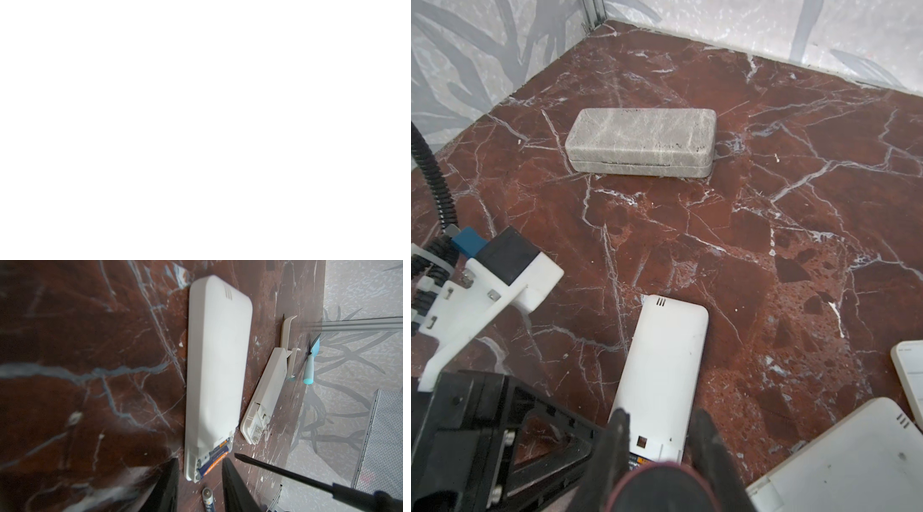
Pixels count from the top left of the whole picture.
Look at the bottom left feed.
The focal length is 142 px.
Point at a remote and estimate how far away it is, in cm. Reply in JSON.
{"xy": [217, 369], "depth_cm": 8.9}
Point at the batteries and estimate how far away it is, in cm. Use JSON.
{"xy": [215, 456], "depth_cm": 11.0}
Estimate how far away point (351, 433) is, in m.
0.562
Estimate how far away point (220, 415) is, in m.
0.101
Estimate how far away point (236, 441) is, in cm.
17.4
